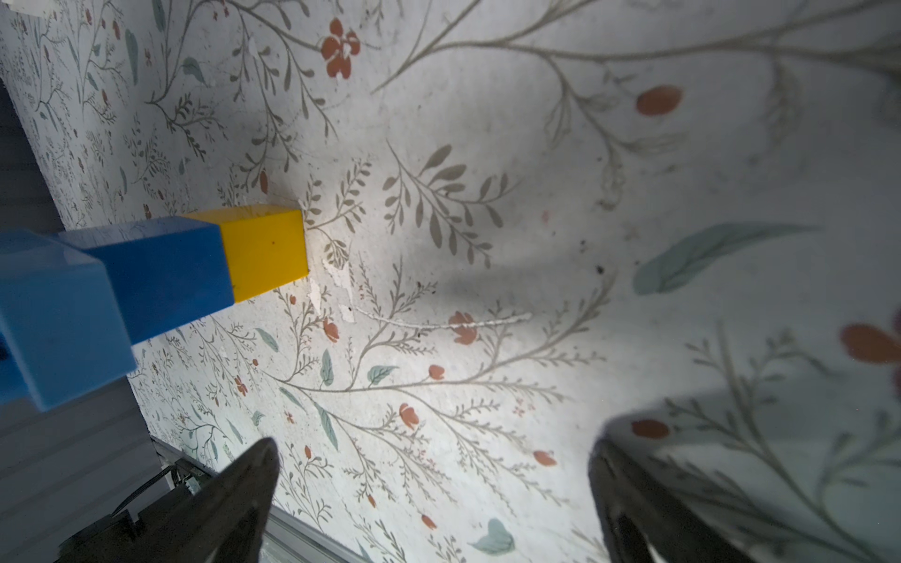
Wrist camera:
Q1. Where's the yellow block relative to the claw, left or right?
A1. left

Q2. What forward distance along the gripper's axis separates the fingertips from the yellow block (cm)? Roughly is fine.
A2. approx. 7cm

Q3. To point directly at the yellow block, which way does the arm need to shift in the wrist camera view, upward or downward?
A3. up

